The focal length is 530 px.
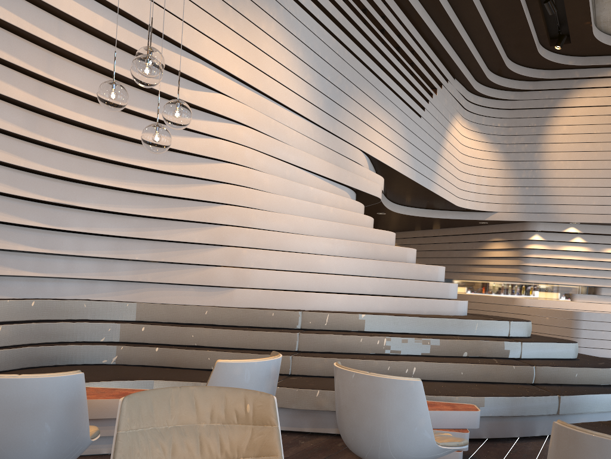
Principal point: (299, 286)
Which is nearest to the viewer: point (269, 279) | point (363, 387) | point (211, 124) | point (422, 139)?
point (363, 387)

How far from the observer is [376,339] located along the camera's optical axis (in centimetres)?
472

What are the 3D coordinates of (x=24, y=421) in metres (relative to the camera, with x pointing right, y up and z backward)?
(-1.05, -0.51, -2.01)

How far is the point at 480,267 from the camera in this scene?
12.6 meters

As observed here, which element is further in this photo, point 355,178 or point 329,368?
point 355,178

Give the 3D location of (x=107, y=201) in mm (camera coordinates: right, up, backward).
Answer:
(-1490, 661, -4077)

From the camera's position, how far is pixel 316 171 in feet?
18.6

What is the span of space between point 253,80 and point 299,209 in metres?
1.26

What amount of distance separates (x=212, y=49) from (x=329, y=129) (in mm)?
2011

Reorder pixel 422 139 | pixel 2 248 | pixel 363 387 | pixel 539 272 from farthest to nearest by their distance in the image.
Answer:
pixel 539 272 → pixel 422 139 → pixel 2 248 → pixel 363 387

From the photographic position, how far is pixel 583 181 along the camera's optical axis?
1065cm

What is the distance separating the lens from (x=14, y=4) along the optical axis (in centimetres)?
299

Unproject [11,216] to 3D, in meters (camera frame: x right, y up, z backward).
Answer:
(-1.95, 0.47, -3.56)

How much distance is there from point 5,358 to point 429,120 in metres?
7.45

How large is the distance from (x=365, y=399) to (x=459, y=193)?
9009mm

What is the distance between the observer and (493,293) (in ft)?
41.9

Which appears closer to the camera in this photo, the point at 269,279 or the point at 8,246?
the point at 8,246

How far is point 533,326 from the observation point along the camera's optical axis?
37.7 ft

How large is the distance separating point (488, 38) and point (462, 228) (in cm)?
465

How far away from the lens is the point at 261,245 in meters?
4.77

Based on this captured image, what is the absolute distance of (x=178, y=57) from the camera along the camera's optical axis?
397cm

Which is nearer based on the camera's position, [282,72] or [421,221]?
[282,72]

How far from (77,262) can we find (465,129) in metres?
8.87
